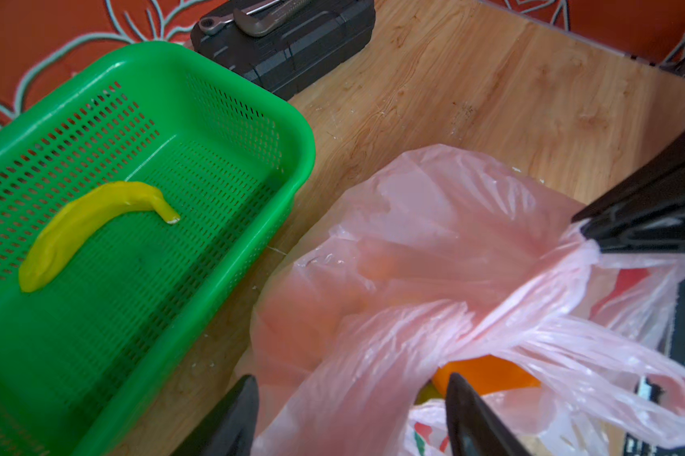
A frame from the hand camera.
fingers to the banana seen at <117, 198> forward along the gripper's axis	230 mm
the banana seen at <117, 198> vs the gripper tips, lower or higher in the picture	higher
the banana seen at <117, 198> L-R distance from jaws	256 mm left
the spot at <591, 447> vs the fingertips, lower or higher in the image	lower
